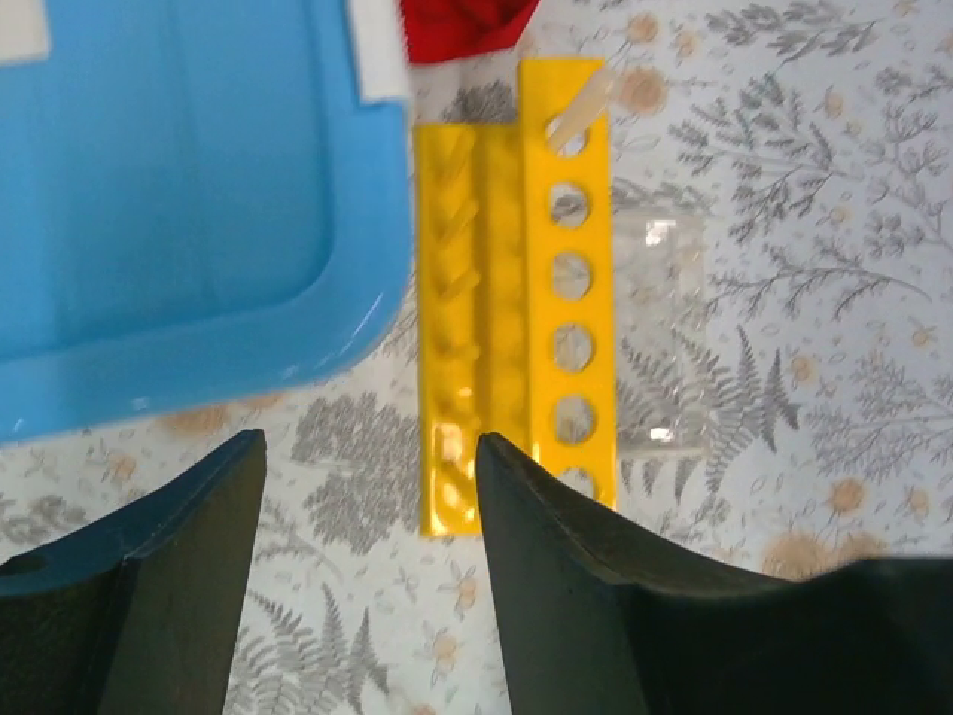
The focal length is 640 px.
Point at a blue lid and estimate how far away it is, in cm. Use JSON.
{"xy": [78, 239], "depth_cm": 18.1}
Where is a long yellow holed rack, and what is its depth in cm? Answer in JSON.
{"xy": [495, 313], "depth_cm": 35.6}
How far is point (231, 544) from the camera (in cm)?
11.8
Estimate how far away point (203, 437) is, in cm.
36.1
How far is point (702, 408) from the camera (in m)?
0.377
